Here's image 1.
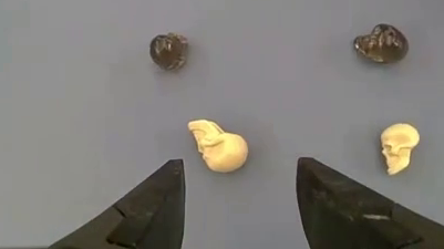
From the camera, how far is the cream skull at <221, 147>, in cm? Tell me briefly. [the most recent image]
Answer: 17.5 cm or so.
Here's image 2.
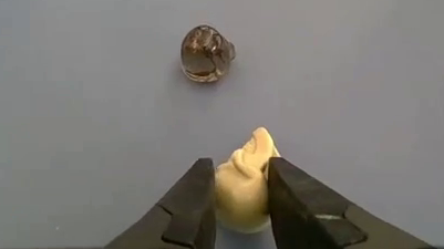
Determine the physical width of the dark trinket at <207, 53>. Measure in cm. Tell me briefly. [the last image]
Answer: Probably around 2.1 cm.
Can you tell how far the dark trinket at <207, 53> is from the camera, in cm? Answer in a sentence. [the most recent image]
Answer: I'd say 13.1 cm.
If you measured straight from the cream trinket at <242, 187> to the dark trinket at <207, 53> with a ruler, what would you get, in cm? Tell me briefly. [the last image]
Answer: Looks like 5.4 cm.
